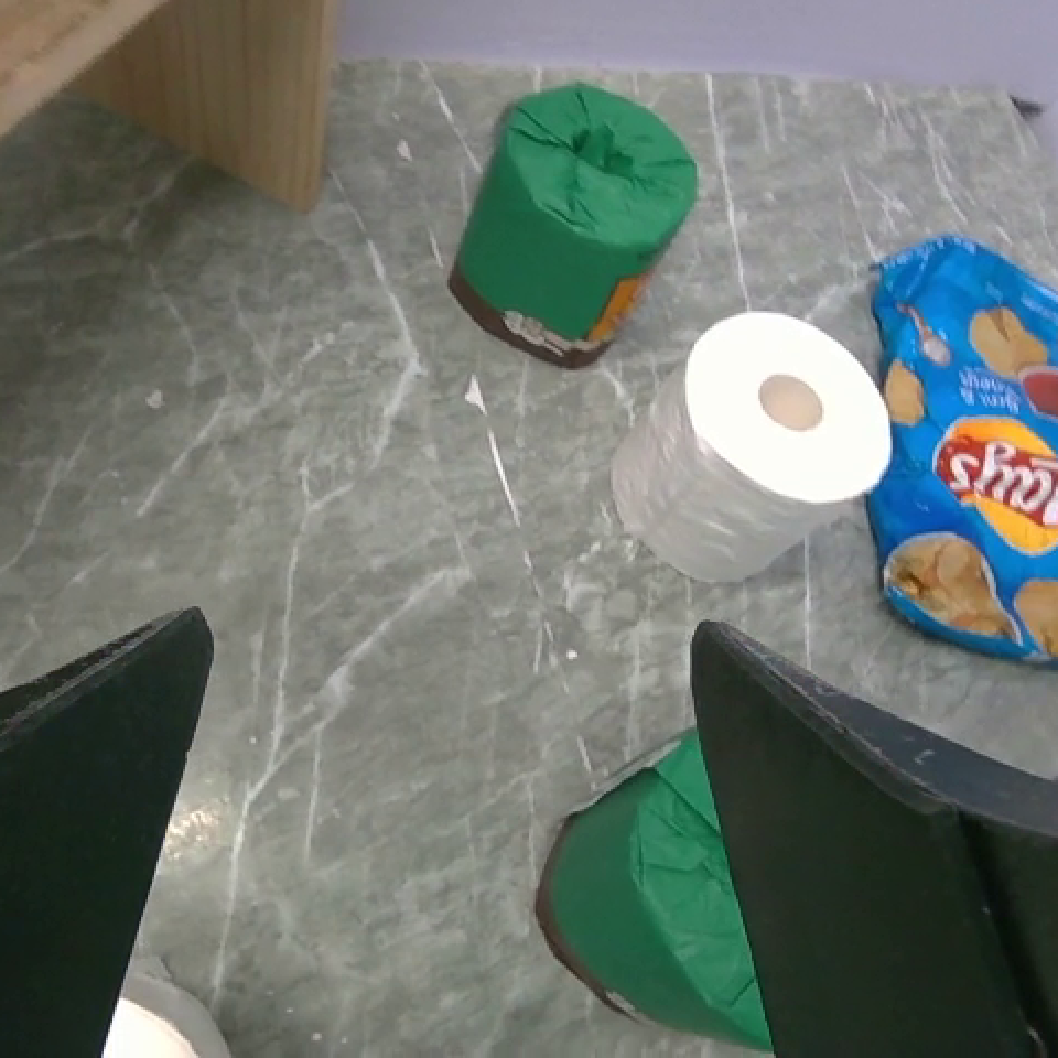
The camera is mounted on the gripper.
Towing the green-wrapped paper towel roll located at (587, 192) and the green roll located at (638, 902) away from the lens together, is the green-wrapped paper towel roll located at (587, 192) the trailing one?
No
If the image were rotated a full 360 degrees, which side would the blue chip bag located at (999, 534) be on, left or right?
Right
Compared with the green-wrapped paper towel roll located at (587, 192), does the green roll located at (638, 902) need the focus ring turned more toward infinity?
No
